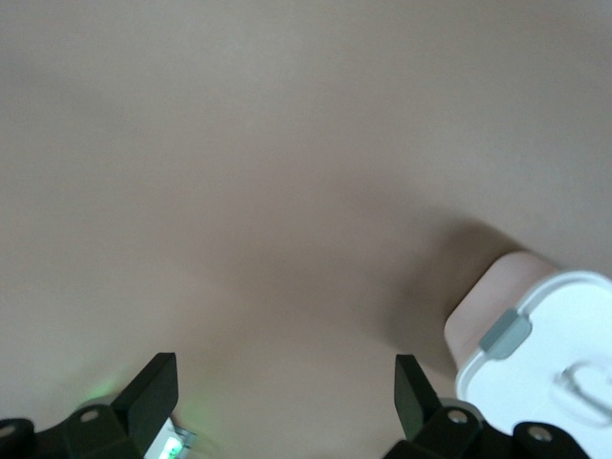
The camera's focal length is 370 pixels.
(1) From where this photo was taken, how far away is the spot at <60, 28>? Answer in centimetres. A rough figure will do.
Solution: 48
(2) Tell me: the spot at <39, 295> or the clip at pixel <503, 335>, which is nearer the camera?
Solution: clip at pixel <503, 335>
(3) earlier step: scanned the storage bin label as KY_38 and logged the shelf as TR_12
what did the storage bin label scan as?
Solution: KY_38
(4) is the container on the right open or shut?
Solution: shut
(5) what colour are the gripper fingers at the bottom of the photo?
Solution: they're black.
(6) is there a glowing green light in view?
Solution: yes, there's a green light glowing near the bottom left.
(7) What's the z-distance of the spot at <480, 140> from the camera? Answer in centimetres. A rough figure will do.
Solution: 53
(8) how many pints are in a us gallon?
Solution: 8 pints
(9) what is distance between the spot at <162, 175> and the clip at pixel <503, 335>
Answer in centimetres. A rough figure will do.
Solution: 51
